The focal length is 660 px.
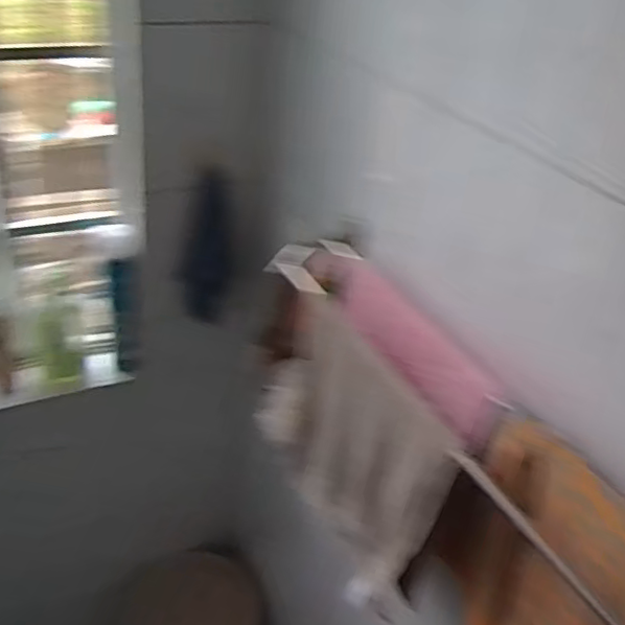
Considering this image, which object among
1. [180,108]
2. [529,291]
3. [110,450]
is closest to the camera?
[180,108]

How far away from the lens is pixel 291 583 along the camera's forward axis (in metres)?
1.795

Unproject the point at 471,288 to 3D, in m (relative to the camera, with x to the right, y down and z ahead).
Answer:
(0.331, -0.049, 1.396)

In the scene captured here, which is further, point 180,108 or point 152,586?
point 152,586

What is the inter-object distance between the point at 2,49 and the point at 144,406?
0.831m

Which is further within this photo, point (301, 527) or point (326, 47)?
point (301, 527)

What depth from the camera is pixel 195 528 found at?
6.034 feet

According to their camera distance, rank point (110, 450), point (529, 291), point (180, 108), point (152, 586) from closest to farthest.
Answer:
point (180, 108)
point (529, 291)
point (110, 450)
point (152, 586)

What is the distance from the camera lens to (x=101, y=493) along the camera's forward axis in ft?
5.537

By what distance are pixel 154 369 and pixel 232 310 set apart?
9.83 inches

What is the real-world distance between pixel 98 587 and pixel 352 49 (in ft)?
5.030

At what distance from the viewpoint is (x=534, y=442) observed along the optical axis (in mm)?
733

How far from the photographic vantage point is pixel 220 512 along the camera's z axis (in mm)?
1836

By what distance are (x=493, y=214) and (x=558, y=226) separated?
0.124 m

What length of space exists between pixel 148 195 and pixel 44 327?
41.9cm

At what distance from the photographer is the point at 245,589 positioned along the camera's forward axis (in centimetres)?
188.9

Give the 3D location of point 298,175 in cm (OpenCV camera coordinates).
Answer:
(-2.9, -27.4, 131.2)

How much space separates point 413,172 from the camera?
1293 millimetres

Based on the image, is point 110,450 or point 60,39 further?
point 110,450

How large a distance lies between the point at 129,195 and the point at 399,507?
85.4 cm

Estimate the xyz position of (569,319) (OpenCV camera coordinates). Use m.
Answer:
(0.489, 0.012, 1.294)

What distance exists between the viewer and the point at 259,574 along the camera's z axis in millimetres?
1874

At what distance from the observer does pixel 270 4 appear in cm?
115.9
